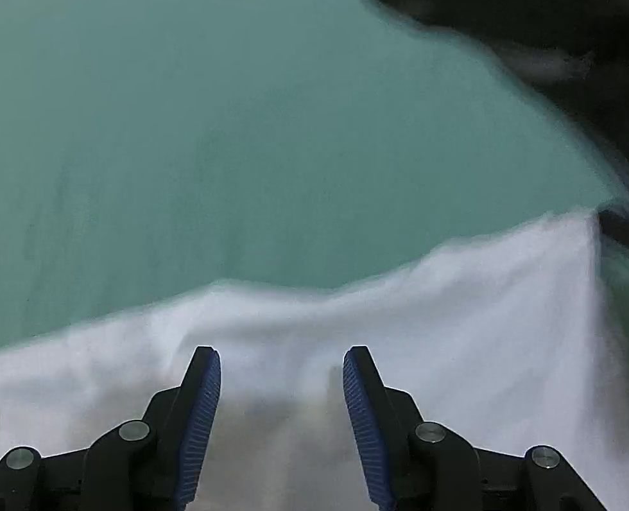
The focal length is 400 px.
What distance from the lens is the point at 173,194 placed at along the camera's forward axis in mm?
160

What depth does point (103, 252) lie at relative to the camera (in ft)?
0.463

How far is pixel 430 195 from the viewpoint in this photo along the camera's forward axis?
0.193 meters

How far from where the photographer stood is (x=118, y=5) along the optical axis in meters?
0.222

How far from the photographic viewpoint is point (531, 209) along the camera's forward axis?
207mm

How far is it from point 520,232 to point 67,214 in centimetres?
22.1

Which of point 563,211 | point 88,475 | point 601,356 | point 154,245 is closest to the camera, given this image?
point 88,475

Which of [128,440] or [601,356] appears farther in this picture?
[601,356]

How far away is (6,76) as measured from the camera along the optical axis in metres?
0.172

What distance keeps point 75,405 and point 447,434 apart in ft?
0.383

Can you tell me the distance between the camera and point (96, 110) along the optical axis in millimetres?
172

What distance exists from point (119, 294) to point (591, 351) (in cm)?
22.7

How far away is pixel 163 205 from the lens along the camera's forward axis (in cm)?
15.7

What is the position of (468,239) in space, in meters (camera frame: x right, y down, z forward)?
(0.076, -0.008, 0.185)

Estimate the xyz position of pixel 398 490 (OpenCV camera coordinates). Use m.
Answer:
(0.017, 0.046, 0.067)

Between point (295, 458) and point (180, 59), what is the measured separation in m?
0.214

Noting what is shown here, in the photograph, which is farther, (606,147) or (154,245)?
(606,147)

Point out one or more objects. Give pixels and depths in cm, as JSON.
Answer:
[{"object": "large white garment", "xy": [415, 348], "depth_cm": 14.6}, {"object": "green bed", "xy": [158, 123], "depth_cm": 17.7}]
